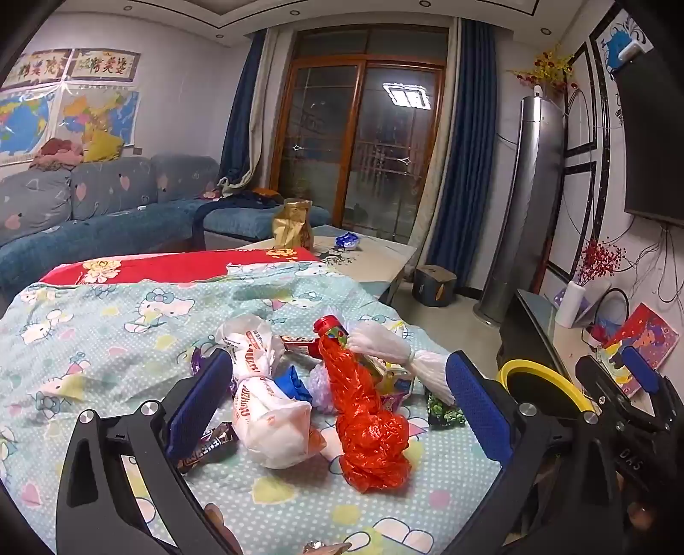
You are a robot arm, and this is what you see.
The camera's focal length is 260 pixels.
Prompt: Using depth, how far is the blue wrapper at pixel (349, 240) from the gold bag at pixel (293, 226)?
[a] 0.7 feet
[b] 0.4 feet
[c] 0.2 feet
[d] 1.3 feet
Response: [d]

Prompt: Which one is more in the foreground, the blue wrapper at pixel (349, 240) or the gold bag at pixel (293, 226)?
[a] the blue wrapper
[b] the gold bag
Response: [b]

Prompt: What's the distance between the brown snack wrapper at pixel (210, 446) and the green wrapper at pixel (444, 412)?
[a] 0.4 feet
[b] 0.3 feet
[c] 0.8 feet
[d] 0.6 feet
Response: [c]

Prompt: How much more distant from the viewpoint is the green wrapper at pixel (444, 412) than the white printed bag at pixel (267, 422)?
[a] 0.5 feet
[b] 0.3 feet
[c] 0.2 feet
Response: [b]

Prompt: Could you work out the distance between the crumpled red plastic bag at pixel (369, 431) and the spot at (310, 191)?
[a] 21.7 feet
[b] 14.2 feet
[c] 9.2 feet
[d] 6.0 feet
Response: [c]

